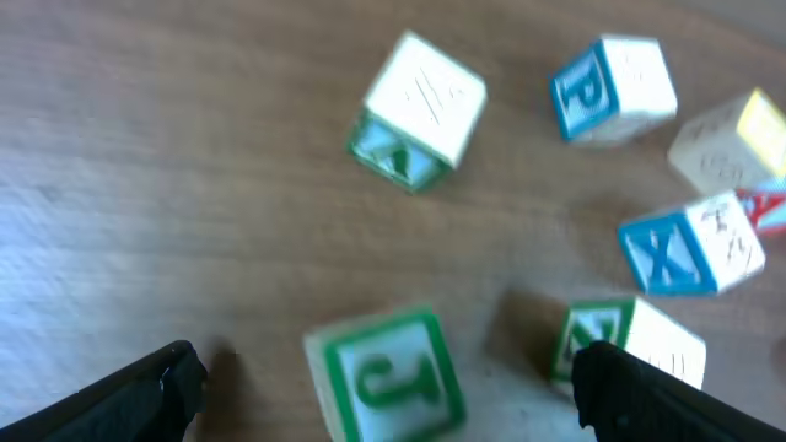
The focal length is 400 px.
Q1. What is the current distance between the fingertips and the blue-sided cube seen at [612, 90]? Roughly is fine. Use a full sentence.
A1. Right now, the blue-sided cube seen at [612, 90] is 13cm from the gripper tips.

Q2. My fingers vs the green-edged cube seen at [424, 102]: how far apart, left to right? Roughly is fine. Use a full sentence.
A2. Laterally, the green-edged cube seen at [424, 102] lies away from the gripper tips by 1cm right.

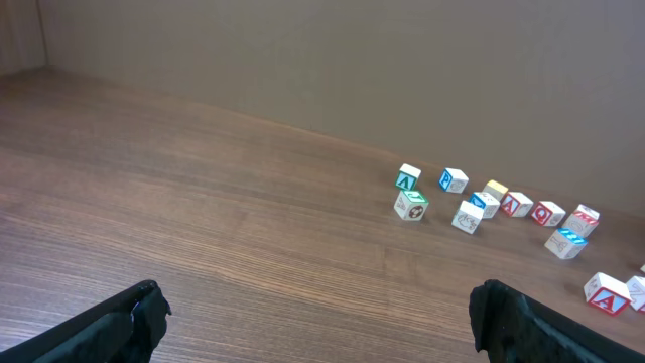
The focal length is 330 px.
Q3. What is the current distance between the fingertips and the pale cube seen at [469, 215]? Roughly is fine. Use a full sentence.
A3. Right now, the pale cube seen at [469, 215] is 40cm from the gripper tips.

